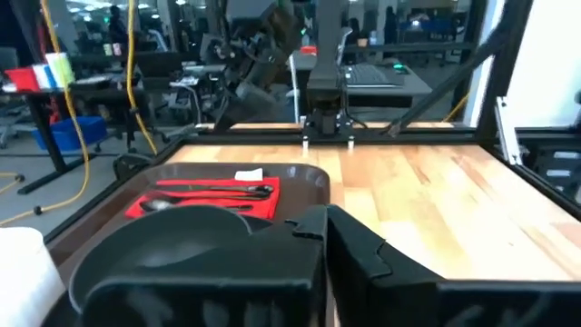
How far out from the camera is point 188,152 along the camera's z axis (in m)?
0.698

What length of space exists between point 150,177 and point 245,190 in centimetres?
19.6

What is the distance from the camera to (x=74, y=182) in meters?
2.369

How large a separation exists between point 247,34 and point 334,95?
0.319 meters

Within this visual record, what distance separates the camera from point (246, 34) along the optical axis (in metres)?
0.374

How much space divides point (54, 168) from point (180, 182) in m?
2.852

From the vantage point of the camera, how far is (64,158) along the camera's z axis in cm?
269.0

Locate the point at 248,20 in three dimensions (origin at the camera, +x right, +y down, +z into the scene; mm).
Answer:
(-55, -179, 359)

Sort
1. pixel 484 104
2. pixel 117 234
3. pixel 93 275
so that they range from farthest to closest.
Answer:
pixel 484 104 > pixel 117 234 > pixel 93 275

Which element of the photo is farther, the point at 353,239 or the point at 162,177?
the point at 162,177

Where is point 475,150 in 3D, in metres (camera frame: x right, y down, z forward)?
(0.412, -0.037, 0.662)

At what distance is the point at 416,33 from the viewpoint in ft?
11.329

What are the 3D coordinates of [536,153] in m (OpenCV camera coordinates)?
(0.560, -0.029, 0.670)

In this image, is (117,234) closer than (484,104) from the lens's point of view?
Yes

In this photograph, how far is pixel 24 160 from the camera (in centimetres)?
279.1

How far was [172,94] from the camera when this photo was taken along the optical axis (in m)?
2.707

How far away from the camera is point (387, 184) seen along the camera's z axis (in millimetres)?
528

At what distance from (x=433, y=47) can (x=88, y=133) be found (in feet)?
12.747

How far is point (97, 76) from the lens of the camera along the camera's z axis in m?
2.010

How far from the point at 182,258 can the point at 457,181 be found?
0.478 meters

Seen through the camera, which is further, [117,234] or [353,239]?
[117,234]

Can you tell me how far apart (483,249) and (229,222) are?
318 millimetres

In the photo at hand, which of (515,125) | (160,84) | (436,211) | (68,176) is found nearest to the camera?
(436,211)
